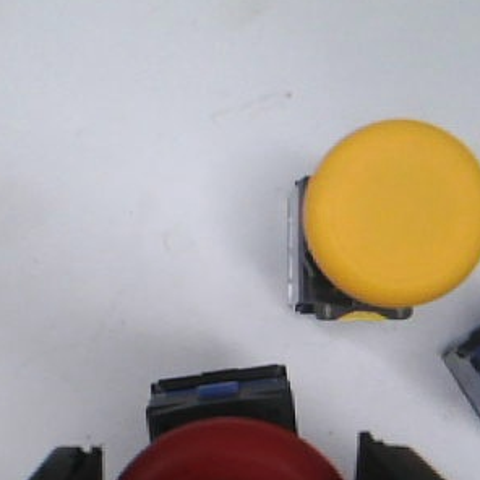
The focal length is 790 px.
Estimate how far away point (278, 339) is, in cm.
23.3
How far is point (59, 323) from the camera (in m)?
0.231
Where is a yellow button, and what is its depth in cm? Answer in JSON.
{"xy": [396, 211], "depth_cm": 15.9}
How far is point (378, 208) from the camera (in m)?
0.158
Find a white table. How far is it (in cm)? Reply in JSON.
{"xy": [33, 208], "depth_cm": 23.1}
